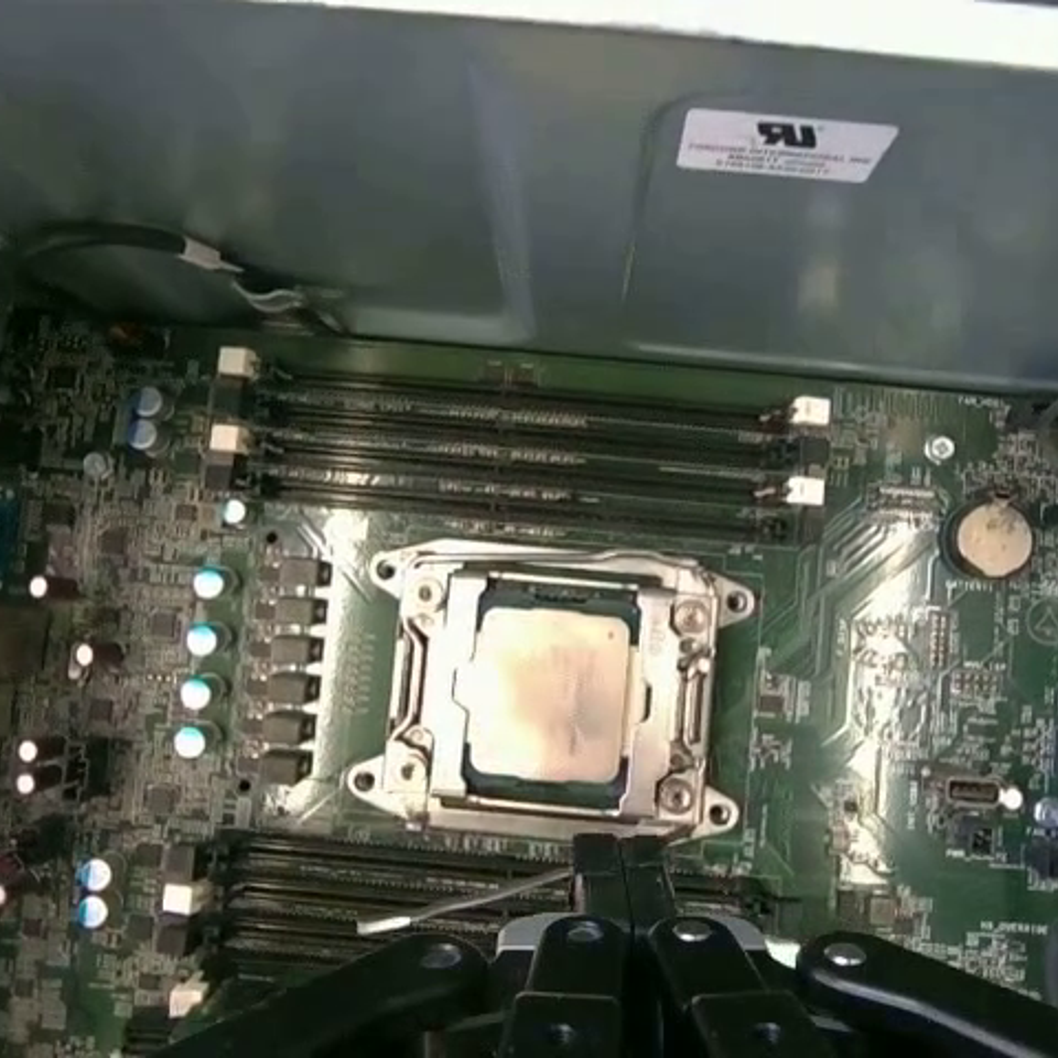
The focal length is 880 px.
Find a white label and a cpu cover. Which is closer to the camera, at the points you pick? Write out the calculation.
White label: at (787, 148), depth ≈ 12.9 cm
Cpu cover: at (549, 578), depth ≈ 22.9 cm
Compare the depths: 12.9 < 22.9
Answer: white label
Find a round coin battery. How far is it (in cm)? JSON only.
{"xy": [992, 536], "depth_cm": 22.9}
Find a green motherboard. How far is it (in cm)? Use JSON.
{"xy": [878, 598], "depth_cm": 23.4}
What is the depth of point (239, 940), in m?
0.22
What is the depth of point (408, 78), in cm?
12.2
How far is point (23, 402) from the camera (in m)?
0.24
